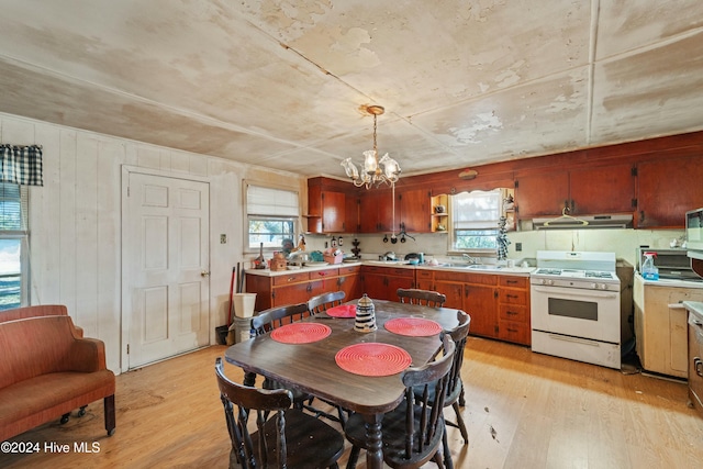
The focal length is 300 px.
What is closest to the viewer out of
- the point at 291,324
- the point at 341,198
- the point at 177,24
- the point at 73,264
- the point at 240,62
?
the point at 177,24

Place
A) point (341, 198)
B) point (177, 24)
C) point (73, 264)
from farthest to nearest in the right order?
1. point (341, 198)
2. point (73, 264)
3. point (177, 24)

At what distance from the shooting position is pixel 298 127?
2.84 metres

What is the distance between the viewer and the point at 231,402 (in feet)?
3.89

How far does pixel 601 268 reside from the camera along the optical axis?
356 cm

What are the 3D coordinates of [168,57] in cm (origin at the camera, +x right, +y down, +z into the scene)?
(-105, -101, 171)

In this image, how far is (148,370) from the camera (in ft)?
10.3

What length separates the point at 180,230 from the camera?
11.8ft

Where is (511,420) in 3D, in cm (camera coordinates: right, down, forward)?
(120, 139, 224)

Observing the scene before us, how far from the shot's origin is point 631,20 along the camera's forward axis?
4.69 feet

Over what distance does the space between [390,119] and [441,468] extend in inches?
98.5

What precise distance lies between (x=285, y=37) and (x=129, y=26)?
29.4 inches

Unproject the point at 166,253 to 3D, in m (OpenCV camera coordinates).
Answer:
(-2.15, 0.22, 3.47)

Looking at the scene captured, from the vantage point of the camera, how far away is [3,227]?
247 cm

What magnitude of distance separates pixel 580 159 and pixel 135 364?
557 centimetres

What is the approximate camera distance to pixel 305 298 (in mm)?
4234

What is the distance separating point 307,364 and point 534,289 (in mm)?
3115

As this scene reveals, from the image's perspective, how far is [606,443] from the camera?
6.48 feet

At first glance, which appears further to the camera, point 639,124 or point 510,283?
point 510,283

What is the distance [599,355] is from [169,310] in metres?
4.74

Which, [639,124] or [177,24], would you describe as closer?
[177,24]

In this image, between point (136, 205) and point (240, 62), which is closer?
point (240, 62)

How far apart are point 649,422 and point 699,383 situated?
0.47 meters
